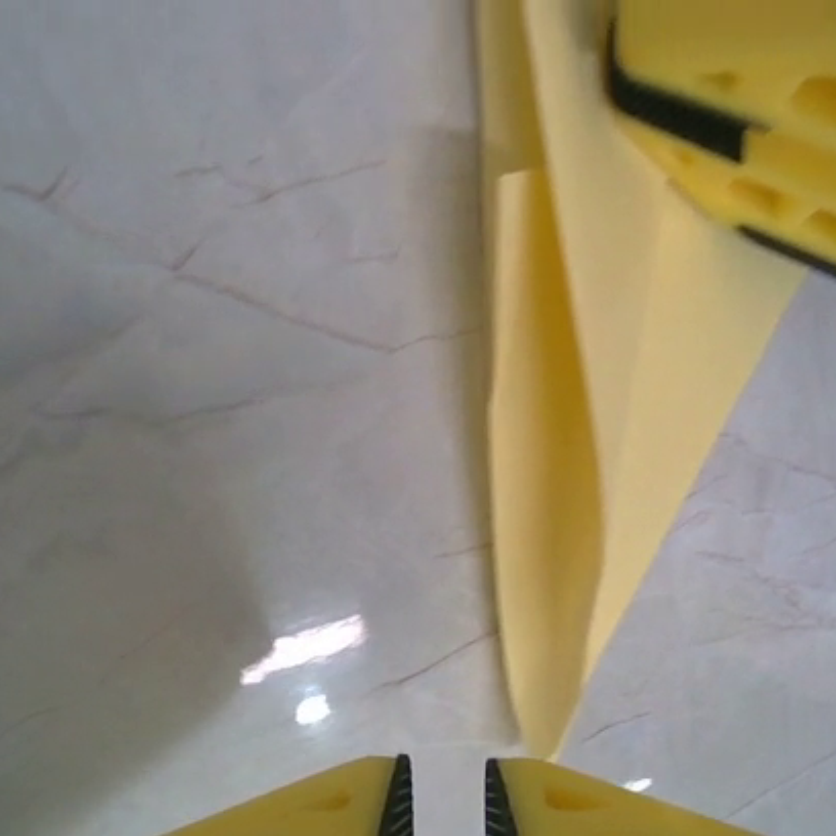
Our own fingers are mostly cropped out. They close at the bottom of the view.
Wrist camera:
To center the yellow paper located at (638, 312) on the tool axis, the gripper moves 0.032 m right and 0.041 m up.
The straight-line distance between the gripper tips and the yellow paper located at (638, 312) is 0.084 m.
